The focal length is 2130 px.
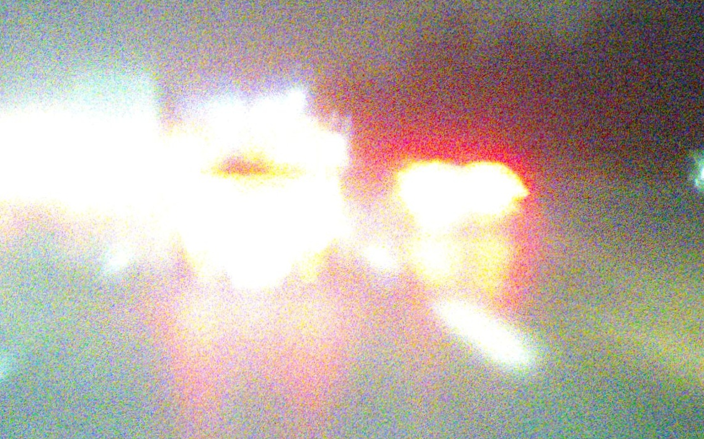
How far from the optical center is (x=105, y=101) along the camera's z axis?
6077 cm

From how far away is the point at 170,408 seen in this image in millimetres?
12681

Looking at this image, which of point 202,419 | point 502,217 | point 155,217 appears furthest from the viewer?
point 155,217

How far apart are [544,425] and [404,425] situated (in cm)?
82

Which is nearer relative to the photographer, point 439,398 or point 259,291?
point 439,398

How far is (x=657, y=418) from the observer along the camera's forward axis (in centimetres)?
1271

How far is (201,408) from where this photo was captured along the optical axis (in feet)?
42.3

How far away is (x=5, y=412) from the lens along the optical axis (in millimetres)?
12516

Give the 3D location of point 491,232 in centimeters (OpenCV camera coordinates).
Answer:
(249, 23, 3804)

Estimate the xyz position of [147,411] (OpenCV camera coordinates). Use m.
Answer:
(-1.23, 1.15, 12.79)

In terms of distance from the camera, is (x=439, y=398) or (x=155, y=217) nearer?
(x=439, y=398)

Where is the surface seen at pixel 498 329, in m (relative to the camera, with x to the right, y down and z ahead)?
(1.27, 0.94, 18.45)

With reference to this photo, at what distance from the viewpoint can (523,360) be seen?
1613cm

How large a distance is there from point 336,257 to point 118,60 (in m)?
40.0

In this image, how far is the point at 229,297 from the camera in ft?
70.4

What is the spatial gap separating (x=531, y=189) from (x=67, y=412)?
26.1 m

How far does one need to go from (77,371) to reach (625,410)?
4230 mm

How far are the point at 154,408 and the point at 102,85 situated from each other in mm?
48708

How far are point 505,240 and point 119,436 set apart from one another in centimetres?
2687

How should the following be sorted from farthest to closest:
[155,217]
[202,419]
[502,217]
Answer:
[155,217] > [502,217] > [202,419]

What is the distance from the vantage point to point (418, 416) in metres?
12.5

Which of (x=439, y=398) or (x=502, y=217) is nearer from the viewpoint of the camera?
(x=439, y=398)

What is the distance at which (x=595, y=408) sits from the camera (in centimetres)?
1322
